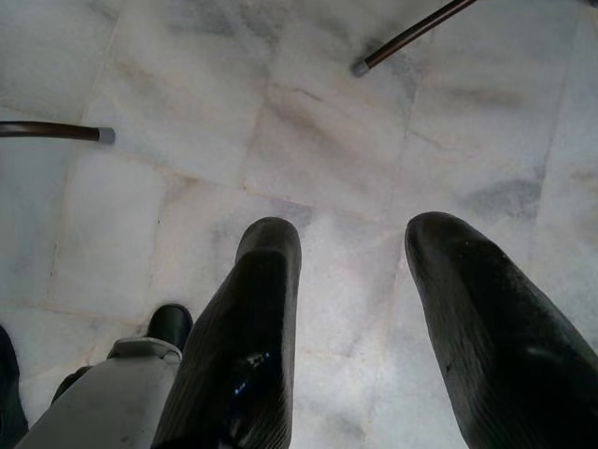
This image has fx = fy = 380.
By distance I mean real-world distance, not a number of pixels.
**Measure how far point <117, 68> and point <408, 106> are from each other.**
My estimate is 53.2 cm.

**Find the distance between point <569, 272> and the camera.**
Maybe 78.8 cm.

**Is it the case that point <408, 106> lies farther from the camera than point <53, 195>? Answer yes or no.**
Yes

**Could you work out the distance between point <240, 182> and point <53, 195>?**
They're about 29.5 cm apart.

**What distance separates point <243, 125> from point <327, 172>?**
Approximately 17.1 cm.

